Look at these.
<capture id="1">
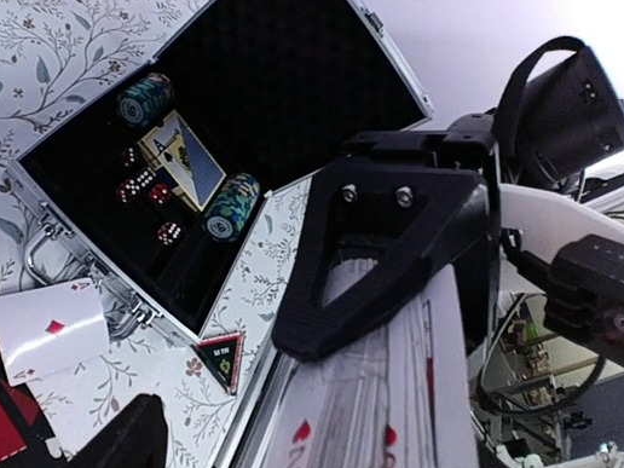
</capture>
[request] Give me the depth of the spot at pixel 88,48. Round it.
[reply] 0.35 m
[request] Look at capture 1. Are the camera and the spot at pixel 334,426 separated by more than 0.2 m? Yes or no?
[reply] no
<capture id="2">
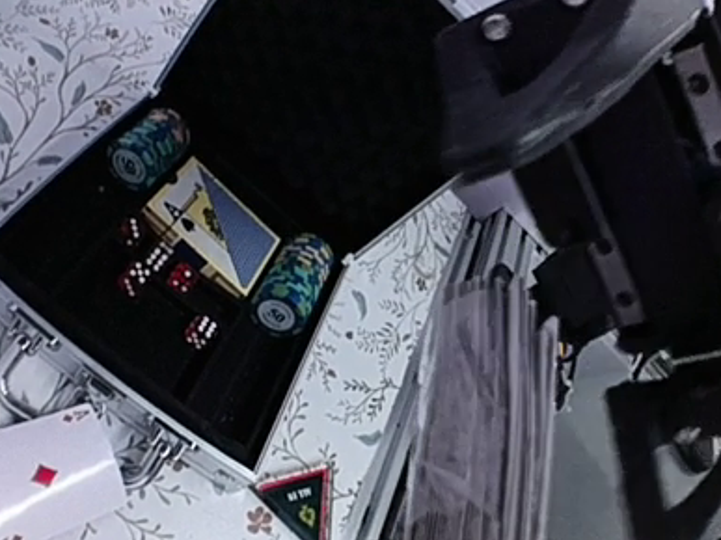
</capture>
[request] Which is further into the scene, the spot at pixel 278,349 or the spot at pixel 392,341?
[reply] the spot at pixel 392,341
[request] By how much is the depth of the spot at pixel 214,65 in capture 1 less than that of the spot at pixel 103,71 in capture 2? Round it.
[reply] 0.09 m
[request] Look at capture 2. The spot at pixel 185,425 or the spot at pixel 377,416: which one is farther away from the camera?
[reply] the spot at pixel 377,416
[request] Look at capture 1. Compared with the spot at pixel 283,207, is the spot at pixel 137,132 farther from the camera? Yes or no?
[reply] no
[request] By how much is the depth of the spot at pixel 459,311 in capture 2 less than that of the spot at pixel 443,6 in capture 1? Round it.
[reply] 0.46 m
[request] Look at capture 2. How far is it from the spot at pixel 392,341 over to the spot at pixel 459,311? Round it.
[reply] 0.43 m
